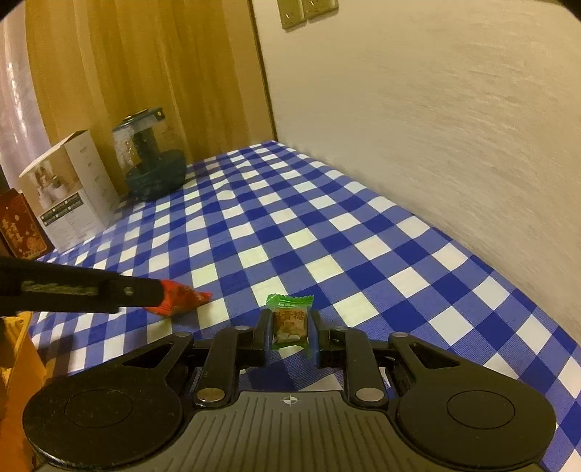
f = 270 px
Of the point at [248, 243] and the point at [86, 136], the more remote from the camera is the point at [86, 136].
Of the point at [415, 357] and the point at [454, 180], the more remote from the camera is the point at [454, 180].
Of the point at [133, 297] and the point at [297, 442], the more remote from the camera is the point at [133, 297].
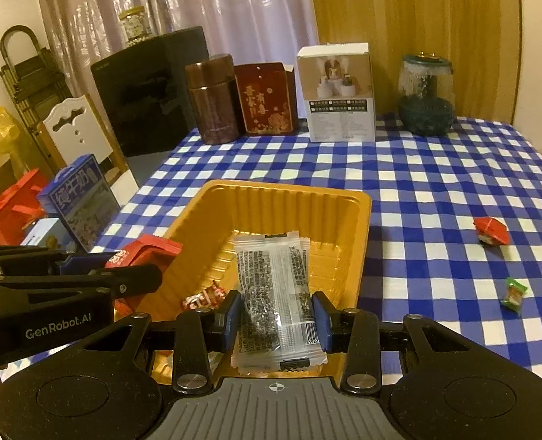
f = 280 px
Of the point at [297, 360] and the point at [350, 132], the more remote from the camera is the point at [350, 132].
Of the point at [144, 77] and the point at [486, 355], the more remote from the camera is the point at [144, 77].
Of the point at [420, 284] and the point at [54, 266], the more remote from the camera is the point at [420, 284].
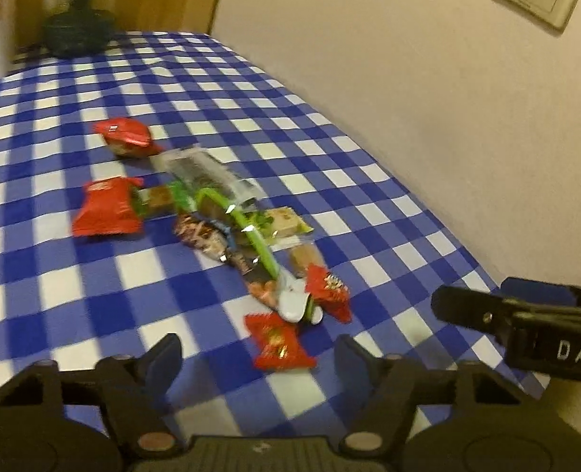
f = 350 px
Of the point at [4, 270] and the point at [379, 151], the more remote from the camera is the point at [379, 151].
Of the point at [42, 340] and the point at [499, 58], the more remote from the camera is the point at [499, 58].
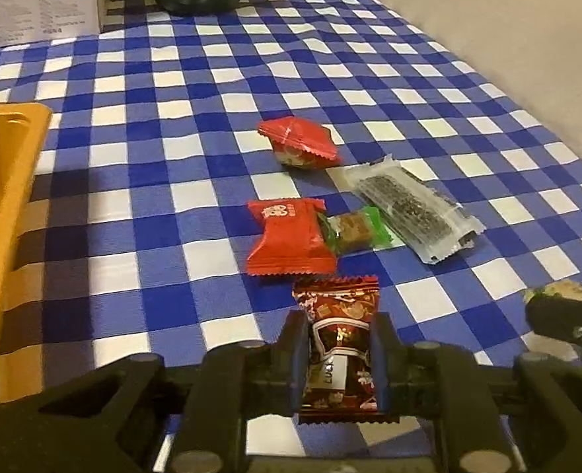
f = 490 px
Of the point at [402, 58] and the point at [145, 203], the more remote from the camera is the point at [402, 58].
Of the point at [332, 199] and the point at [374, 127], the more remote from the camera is the point at [374, 127].
